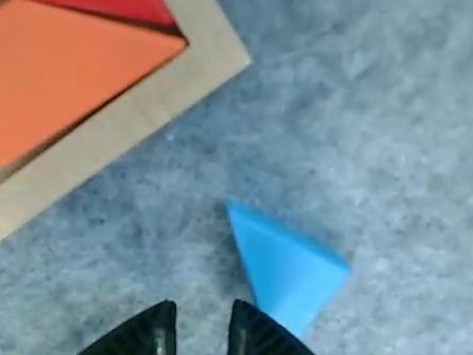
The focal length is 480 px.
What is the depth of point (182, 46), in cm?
9.9
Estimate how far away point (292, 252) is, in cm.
11.6
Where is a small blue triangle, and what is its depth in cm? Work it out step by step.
Location: (295, 275)
Endpoints: (233, 232), (325, 302)
Size in pixels = sqrt((325 - 233)**2 + (302 - 232)**2) = 116 px
True size ~ 2.9 cm
Distance from the camera = focal length * true size / size in pixels = 480 * 2.9 / 116 = 12.0 cm
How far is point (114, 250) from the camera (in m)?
0.125
